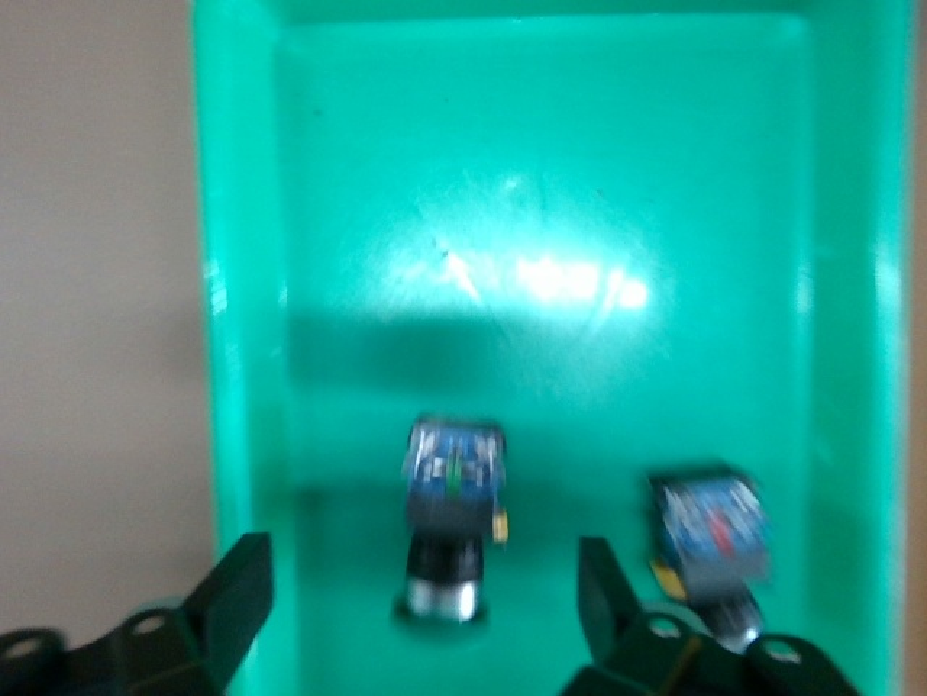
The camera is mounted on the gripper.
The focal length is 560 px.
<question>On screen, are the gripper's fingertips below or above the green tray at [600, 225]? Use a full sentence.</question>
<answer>The gripper's fingertips appear below the green tray at [600, 225] in the frame.</answer>
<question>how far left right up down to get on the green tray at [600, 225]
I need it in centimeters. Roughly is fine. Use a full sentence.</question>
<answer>To point right at the green tray at [600, 225], I need to shift 6 centimeters to the right and 10 centimeters up.</answer>
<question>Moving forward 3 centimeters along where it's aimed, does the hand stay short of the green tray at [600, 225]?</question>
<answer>Yes</answer>
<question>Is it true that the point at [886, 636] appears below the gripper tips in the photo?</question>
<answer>Yes.</answer>
